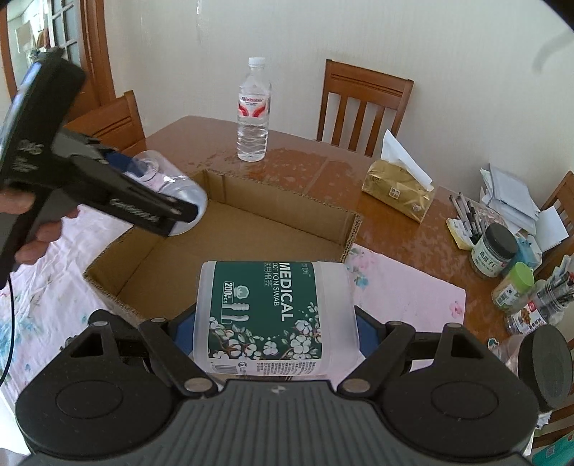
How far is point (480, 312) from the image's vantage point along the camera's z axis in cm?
32.7

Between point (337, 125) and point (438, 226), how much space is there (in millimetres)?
848

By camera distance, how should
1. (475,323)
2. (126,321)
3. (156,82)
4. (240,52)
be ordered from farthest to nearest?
1. (156,82)
2. (240,52)
3. (475,323)
4. (126,321)

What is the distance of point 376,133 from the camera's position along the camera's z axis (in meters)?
1.071

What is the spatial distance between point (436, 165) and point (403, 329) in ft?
4.293

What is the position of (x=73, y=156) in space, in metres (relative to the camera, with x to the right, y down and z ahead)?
(-0.125, -0.054, 0.119)

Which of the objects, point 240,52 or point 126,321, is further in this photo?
point 240,52

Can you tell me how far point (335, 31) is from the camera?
0.867 metres

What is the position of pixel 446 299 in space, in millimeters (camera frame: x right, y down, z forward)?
(253, 80, 341)

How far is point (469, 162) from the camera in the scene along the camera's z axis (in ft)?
3.266

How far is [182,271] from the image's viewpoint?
1.108 feet

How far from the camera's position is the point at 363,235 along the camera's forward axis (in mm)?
424

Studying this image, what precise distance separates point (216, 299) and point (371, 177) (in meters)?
0.434

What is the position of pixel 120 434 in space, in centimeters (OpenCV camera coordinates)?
(-3.1, 3.6, 3.5)

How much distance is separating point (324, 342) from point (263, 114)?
47.4 cm

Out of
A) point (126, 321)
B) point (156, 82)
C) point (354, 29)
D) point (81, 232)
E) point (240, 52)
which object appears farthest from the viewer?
point (156, 82)

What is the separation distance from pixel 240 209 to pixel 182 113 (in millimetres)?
1471

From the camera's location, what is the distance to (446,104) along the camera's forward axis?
0.881 m

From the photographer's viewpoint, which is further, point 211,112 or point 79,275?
point 211,112

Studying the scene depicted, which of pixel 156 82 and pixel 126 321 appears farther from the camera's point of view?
pixel 156 82

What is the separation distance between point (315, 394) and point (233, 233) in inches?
13.77

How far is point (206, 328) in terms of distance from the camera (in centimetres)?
10.8

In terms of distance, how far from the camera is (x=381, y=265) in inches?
14.96
